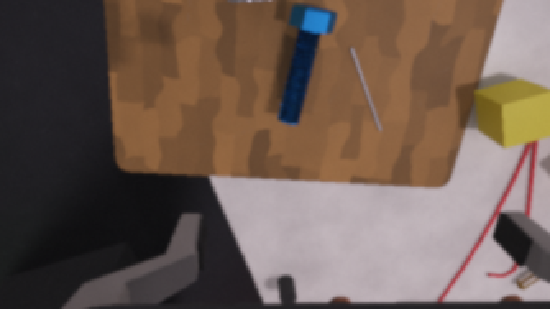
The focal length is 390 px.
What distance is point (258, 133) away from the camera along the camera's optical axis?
355mm

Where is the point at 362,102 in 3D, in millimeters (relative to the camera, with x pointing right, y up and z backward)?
(75, 48, -350)

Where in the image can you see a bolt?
(302, 58)

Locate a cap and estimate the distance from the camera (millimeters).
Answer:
(286, 290), 413 millimeters

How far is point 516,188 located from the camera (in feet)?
1.327

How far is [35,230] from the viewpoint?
136.1 centimetres

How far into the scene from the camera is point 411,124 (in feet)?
1.190

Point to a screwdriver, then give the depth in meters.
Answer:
(531,281), 0.444 meters

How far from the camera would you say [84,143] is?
4.033 feet

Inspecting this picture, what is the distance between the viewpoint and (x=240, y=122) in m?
0.349

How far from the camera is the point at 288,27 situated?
1.036ft

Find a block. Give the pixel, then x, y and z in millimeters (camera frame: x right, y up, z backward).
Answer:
(516, 112), at (188, 35, -322)

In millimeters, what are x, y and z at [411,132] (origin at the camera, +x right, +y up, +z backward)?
(122, 23, -366)

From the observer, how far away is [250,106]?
0.343 meters
